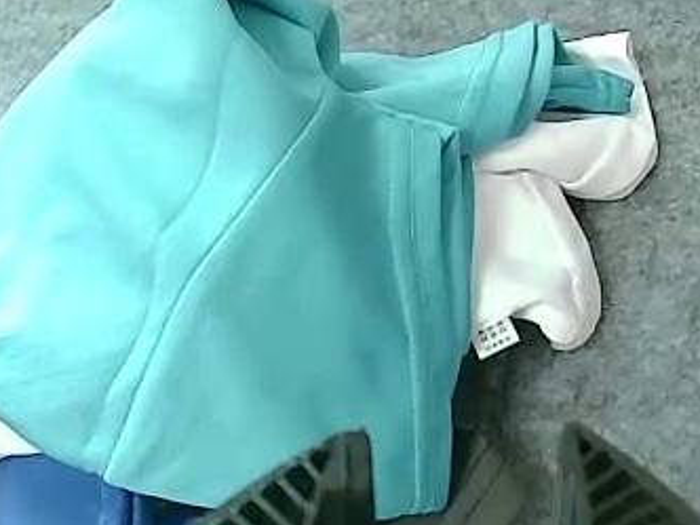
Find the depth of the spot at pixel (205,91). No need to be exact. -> About 23 cm.
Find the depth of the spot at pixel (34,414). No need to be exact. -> About 24 cm.
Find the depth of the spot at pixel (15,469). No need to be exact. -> About 28 cm.
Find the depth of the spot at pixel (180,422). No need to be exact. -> About 24 cm.
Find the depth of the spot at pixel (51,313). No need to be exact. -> About 24 cm.
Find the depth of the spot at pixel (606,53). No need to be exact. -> About 31 cm.
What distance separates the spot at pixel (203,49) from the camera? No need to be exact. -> It's about 23 cm away.
